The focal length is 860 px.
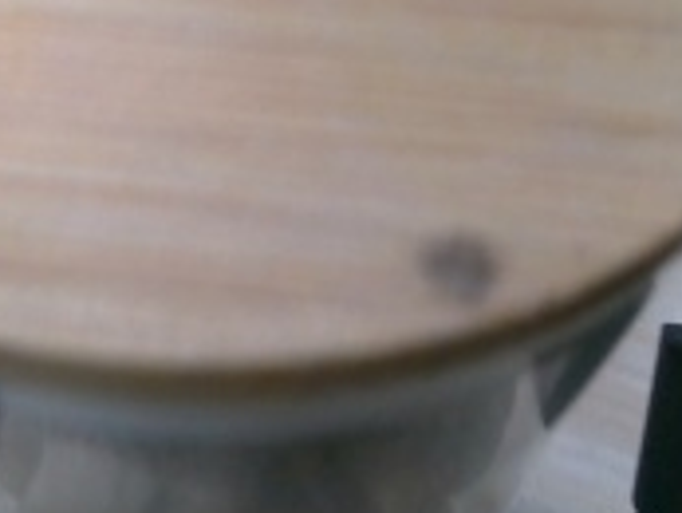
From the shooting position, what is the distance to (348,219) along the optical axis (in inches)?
1.54

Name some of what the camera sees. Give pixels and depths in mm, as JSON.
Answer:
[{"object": "wooden lid", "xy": [226, 96], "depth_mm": 42}, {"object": "lidded jar", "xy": [226, 329], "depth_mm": 35}]

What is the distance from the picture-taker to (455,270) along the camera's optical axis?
3.8 cm

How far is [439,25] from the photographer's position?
46 mm

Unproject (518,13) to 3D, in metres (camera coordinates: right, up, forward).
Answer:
(0.009, 0.013, 0.047)

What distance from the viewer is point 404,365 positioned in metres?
0.036

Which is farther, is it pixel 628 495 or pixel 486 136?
pixel 628 495

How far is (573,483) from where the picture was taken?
12.3 centimetres

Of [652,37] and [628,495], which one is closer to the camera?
[652,37]

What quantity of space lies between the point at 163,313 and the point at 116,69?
14 mm

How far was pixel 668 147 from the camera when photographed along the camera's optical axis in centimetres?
4.3

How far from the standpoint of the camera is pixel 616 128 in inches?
1.71

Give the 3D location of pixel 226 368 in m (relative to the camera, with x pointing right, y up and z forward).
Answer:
(-0.005, -0.005, 0.035)

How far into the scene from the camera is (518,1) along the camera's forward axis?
48 mm
